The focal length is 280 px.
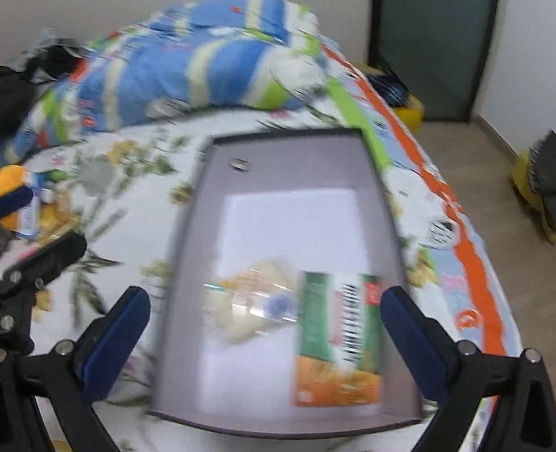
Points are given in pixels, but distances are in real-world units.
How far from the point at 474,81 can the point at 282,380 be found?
1.89 m

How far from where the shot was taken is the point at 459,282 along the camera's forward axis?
0.32m

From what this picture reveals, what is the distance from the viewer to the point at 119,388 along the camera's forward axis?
0.26 metres

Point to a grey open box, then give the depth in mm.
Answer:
(288,169), 391 mm

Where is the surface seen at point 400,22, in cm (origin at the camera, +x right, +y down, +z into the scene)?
(61.4, -97.2, 97.3)

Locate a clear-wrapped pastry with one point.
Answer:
[252, 303]

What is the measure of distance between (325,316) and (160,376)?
0.17 metres

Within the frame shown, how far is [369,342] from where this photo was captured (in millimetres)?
254

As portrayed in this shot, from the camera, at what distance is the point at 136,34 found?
66.9cm

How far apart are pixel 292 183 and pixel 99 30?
1.22 m

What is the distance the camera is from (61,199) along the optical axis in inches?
17.33

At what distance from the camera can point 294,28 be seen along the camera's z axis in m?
0.83

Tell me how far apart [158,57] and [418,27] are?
1256mm

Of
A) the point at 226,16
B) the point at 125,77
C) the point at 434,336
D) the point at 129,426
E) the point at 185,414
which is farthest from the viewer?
the point at 226,16

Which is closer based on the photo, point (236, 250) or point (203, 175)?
point (203, 175)

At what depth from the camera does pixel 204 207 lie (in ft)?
1.05

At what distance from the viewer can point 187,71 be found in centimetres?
49.5

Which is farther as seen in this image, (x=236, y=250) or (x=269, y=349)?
(x=236, y=250)

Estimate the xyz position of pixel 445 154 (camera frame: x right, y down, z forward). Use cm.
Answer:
(91.2, -37.0, 126.1)
